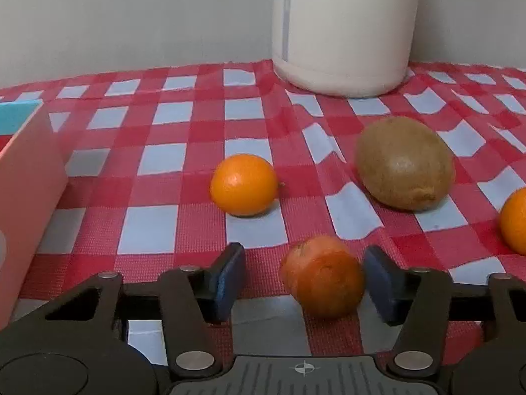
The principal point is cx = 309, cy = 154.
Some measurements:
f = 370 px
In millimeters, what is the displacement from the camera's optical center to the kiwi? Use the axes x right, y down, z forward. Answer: 49, -1, 180
